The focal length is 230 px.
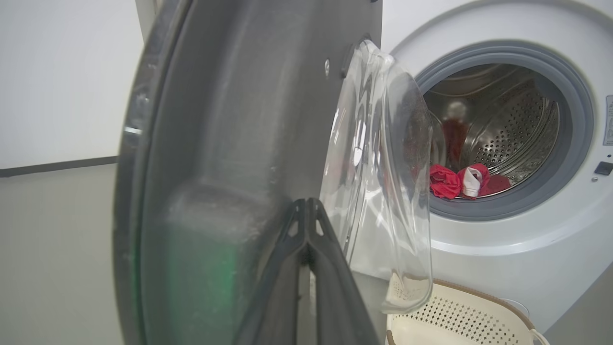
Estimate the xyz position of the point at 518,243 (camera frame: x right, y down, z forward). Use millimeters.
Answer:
(456, 125, 488)

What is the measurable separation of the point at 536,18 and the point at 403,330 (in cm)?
70.8

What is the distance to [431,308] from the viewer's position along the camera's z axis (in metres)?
0.60

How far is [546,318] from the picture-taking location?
518mm

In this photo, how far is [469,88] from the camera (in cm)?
68.8

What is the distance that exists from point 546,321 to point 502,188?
13.58 inches

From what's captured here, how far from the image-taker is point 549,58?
1.137ft

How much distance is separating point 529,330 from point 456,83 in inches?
26.03

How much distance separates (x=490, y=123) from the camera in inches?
28.06

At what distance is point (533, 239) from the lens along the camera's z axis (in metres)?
0.47

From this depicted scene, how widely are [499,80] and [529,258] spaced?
0.49m

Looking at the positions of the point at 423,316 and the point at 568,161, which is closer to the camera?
the point at 568,161

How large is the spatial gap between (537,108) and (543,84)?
0.35 m

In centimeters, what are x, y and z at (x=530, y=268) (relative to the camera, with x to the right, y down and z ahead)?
(48.2, 17.8, 48.3)

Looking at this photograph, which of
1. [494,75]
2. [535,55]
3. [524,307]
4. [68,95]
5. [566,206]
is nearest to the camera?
[535,55]

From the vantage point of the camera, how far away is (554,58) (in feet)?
1.13

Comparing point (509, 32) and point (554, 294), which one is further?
point (554, 294)

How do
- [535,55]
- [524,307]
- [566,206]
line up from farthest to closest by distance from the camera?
[524,307] > [566,206] > [535,55]

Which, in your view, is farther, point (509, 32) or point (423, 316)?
point (423, 316)

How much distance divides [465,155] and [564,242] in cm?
40.9

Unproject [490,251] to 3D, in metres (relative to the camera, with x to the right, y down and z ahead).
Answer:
(0.410, 0.148, 0.512)

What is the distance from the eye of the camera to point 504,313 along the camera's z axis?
1.711ft

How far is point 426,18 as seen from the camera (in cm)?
38.1
